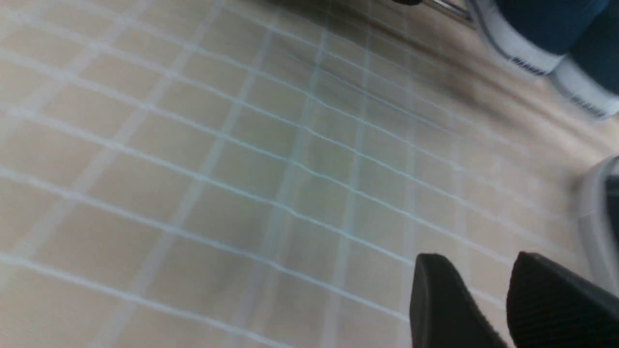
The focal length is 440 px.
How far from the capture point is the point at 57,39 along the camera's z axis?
26.1 cm

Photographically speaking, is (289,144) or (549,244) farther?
(549,244)

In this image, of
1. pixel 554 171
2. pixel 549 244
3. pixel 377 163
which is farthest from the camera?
pixel 554 171

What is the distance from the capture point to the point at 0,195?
0.598 ft

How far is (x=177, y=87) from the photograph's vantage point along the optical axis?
0.277 metres

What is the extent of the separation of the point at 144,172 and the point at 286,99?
0.128m

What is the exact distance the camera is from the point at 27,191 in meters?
0.189

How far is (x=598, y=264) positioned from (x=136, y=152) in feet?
1.199

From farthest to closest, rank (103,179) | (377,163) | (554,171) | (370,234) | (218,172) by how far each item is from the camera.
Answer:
1. (554,171)
2. (377,163)
3. (370,234)
4. (218,172)
5. (103,179)

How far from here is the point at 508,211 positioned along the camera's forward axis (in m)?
0.366

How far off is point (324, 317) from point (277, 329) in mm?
28

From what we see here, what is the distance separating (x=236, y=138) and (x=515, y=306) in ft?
0.639

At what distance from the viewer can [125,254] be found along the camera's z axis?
0.625 ft

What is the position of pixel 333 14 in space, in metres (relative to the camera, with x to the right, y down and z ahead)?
(0.023, -0.168, 0.444)

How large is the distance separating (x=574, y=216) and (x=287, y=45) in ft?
1.008

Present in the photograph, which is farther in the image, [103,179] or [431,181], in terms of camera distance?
[431,181]

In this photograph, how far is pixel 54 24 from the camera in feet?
0.887

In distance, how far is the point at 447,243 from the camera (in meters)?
0.304

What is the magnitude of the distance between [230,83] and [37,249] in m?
0.167

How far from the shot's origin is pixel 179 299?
0.189 m

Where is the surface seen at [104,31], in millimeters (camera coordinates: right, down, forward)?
(-134, -96, 285)

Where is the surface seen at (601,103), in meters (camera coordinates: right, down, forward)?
(0.228, -0.060, 0.345)

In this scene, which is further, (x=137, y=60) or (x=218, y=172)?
(x=137, y=60)
